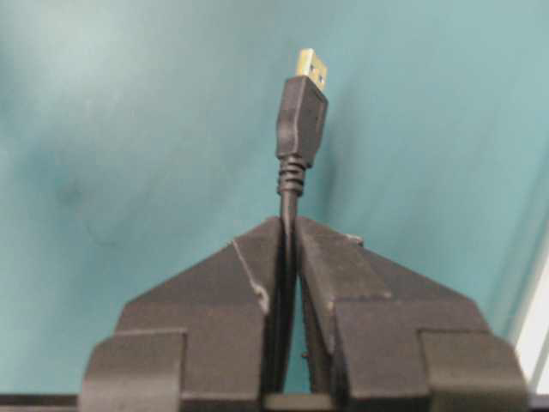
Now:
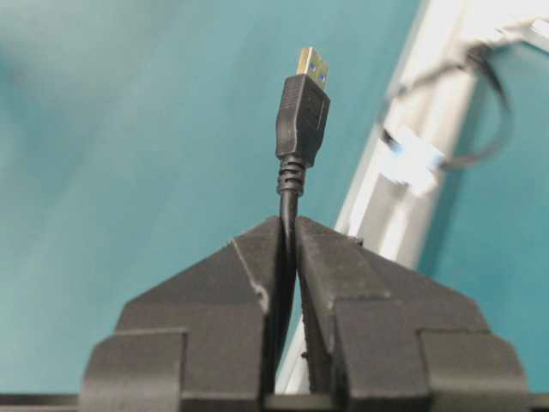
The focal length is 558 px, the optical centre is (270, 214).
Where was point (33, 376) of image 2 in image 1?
out of view
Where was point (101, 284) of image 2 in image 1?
out of view
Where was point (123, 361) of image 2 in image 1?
on the gripper
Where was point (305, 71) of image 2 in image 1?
moved
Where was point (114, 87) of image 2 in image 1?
[192, 212]
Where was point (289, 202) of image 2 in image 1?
moved
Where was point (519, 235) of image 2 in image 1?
out of view
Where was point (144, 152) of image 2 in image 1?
hidden
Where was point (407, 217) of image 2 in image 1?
out of view
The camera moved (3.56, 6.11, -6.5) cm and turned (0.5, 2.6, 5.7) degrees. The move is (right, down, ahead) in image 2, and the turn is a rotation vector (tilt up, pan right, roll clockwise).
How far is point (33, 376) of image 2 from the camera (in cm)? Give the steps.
In image 1: out of view, so can't triangulate
Depth by eye ≈ 20.4 cm
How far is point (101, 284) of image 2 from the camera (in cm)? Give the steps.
In image 1: out of view, so can't triangulate
Depth by eye ≈ 22.0 cm
